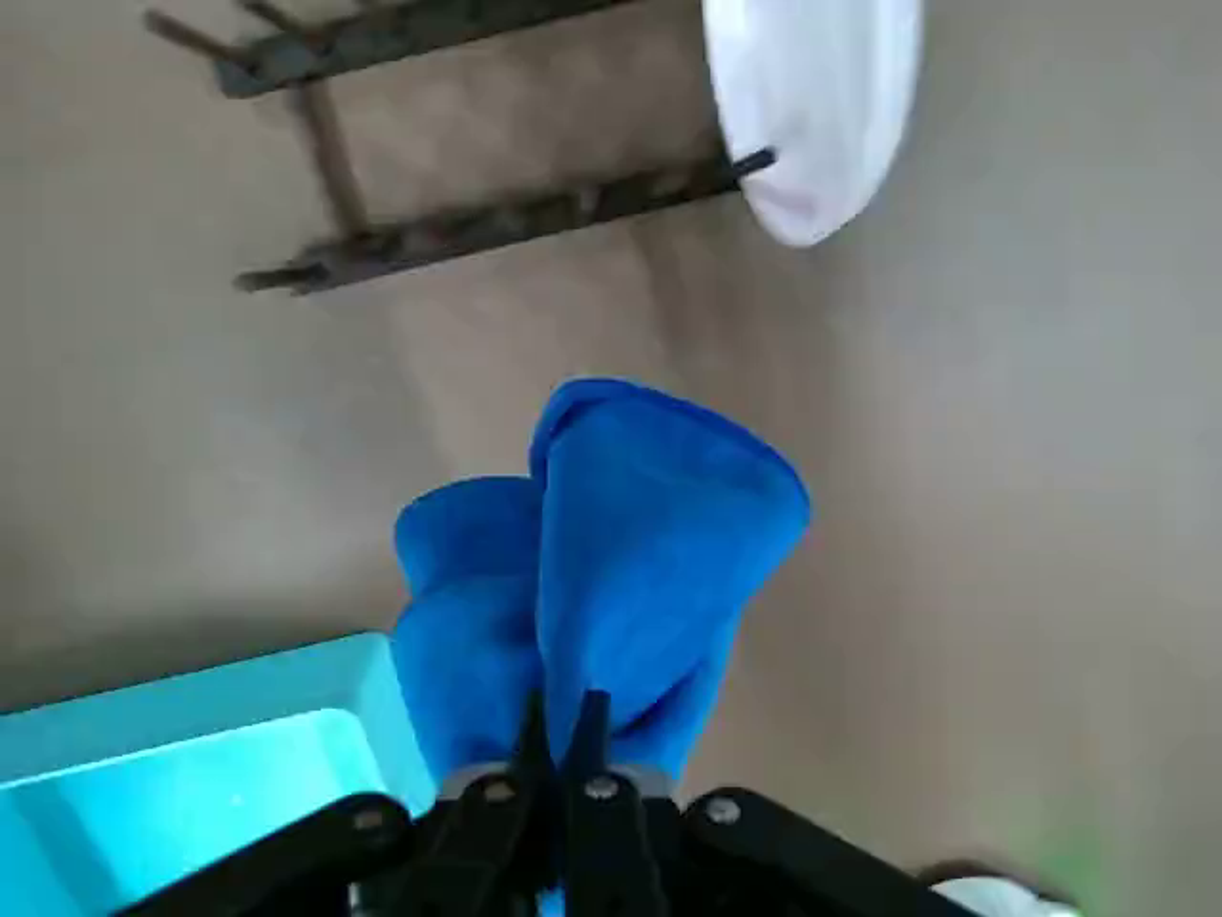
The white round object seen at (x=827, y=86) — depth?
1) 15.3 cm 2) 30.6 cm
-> 2
